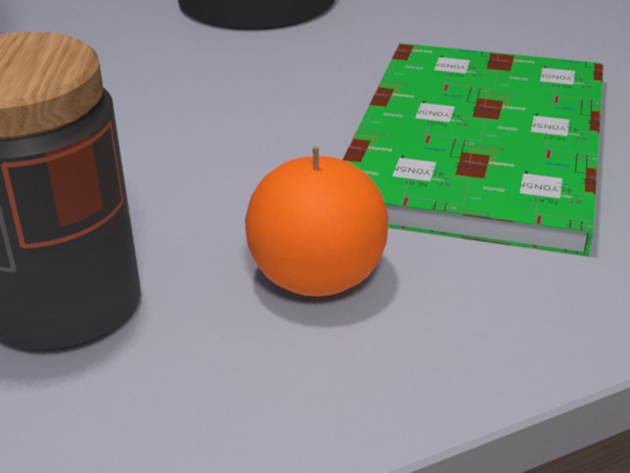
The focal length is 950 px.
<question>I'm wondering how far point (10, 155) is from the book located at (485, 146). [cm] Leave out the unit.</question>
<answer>25.6</answer>
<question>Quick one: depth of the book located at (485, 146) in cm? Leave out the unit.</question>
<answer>49.6</answer>
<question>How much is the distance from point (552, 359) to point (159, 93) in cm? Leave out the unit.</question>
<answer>30.8</answer>
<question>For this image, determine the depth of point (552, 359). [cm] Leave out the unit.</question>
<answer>38.4</answer>
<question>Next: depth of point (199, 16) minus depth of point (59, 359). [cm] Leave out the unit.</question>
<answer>27.7</answer>
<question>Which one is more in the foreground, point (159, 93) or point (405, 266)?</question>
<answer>point (405, 266)</answer>
